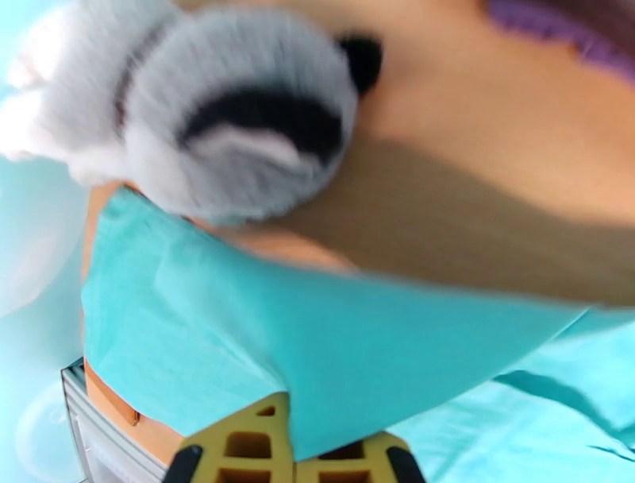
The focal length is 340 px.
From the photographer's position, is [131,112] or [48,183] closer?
[131,112]

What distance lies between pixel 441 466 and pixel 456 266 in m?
0.139

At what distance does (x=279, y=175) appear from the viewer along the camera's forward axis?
0.408ft

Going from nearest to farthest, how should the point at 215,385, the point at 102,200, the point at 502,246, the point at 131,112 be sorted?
the point at 131,112
the point at 502,246
the point at 215,385
the point at 102,200

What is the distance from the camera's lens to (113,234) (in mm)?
245

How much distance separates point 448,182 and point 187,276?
0.560ft

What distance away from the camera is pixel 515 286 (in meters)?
0.152

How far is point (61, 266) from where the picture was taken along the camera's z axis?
325 millimetres

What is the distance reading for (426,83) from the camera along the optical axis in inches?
6.31

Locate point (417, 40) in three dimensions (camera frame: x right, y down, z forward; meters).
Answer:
(0.070, -0.119, 0.158)

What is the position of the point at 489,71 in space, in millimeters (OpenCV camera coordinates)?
(108, -97, 145)

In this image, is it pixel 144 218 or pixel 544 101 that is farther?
pixel 144 218

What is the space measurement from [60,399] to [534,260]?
564 mm

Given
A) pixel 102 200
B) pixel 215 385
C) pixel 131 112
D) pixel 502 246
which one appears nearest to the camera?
pixel 131 112

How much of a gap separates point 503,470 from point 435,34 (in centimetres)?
28.6

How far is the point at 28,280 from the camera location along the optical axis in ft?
0.926

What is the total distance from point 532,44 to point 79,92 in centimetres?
25.3

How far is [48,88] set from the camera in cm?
12.2

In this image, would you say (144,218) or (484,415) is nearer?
(484,415)

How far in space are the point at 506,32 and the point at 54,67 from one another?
0.850 feet

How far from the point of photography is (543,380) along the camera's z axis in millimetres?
143

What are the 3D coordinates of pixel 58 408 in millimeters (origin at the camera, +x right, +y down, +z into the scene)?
(-358, 246, 344)

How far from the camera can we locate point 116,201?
24.5 cm
